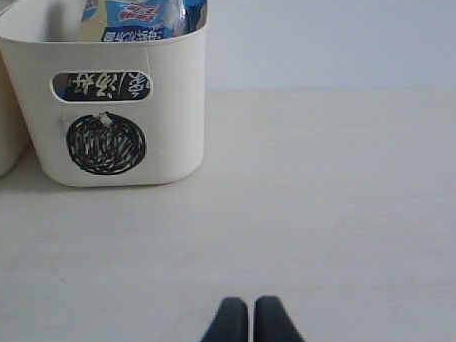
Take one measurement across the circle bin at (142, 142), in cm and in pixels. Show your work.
Actual span ≈ 15.4 cm
Opposite edges: (13, 83), (203, 83)
Span in pixels = 203 - 13 = 190 px
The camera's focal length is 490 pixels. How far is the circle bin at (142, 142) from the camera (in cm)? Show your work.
Distance = focal length * actual span / span in pixels = 490 * 15.4 / 190 = 39.7 cm
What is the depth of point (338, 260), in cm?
38.9
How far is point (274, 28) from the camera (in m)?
0.620
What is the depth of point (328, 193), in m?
0.466
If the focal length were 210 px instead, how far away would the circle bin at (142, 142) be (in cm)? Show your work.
Distance = focal length * actual span / span in pixels = 210 * 15.4 / 190 = 17.0 cm
